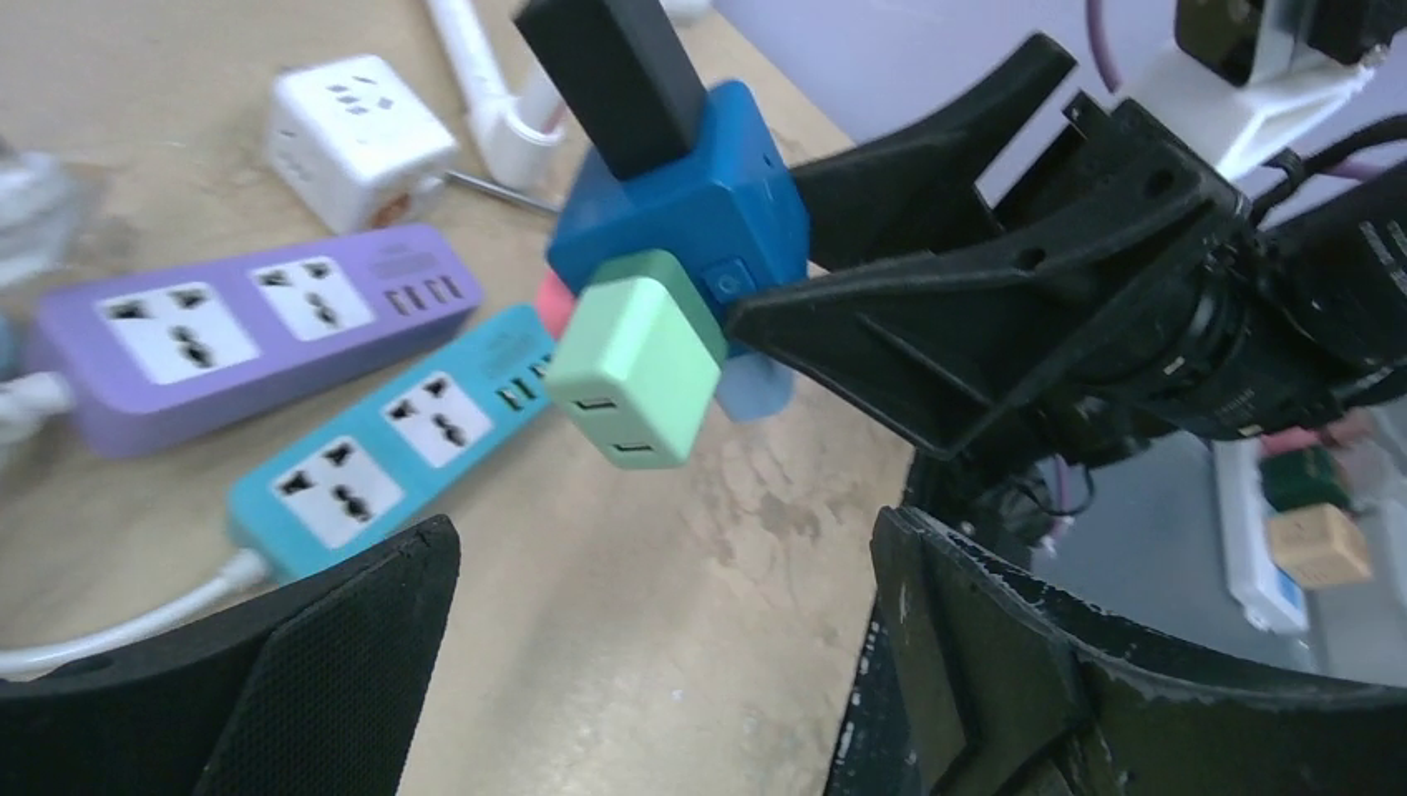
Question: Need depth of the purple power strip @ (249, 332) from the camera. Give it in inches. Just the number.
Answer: 9.9

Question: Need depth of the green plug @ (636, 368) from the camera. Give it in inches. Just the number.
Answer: 6.7

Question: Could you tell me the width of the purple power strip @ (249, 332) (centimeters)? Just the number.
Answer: 5.8

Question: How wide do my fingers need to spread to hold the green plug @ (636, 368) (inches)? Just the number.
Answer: 1.7

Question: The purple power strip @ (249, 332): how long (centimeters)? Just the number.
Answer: 15.3

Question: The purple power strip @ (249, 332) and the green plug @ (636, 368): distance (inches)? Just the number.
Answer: 6.7

